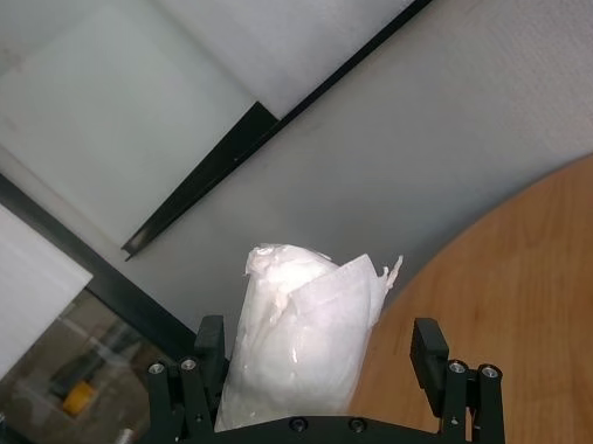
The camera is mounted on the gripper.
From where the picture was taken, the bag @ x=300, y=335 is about one hundred forty-one millimetres away.
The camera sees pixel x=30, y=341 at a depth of one thousand nine hundred ninety-six millimetres.
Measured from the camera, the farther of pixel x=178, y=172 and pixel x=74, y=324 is pixel x=74, y=324.
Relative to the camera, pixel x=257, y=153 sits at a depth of eight hundred thirty-nine millimetres.
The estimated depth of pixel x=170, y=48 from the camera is seven hundred fifty-eight millimetres.
